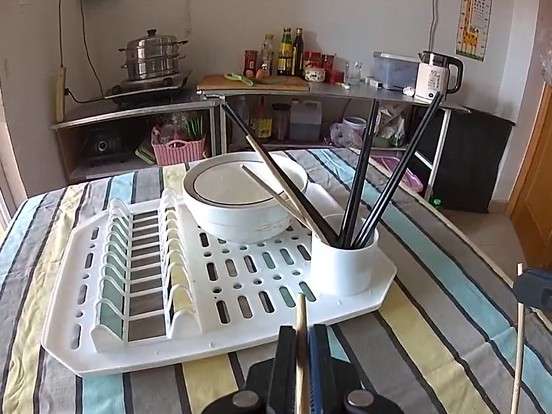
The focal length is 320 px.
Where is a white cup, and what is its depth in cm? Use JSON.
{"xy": [338, 272], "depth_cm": 31.7}
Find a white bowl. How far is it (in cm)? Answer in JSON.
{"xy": [227, 184], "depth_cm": 40.7}
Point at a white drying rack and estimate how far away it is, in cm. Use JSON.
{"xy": [148, 289], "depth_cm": 32.7}
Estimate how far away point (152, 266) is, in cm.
35.7
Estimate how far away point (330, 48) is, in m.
1.43
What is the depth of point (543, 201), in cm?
148.1
